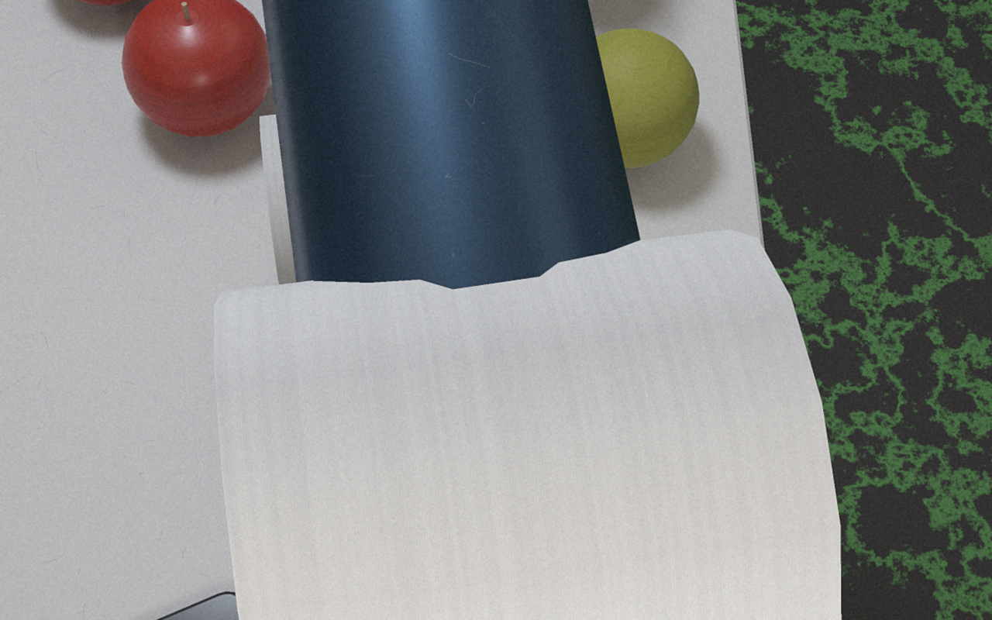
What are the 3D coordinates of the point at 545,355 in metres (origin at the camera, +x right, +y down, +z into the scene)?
(0.008, 0.007, 0.258)

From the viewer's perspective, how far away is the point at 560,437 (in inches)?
9.85

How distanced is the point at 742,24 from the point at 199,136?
1.329 metres

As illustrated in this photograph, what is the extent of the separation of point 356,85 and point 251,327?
55 mm

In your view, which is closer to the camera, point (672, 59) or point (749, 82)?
point (672, 59)

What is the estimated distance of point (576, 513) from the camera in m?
0.249

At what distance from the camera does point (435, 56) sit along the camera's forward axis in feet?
0.955

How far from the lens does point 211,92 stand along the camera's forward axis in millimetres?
778

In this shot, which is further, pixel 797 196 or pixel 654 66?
pixel 797 196

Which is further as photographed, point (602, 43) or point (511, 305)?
point (602, 43)

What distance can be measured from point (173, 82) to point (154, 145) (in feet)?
0.196

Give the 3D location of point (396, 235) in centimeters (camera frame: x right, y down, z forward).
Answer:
(-1.8, -1.3, 28.0)

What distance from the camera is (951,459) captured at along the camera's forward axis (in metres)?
1.719

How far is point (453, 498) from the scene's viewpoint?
248 millimetres

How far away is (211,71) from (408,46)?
50.2 cm

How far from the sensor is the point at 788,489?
25.2 cm

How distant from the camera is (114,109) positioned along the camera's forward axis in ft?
2.738
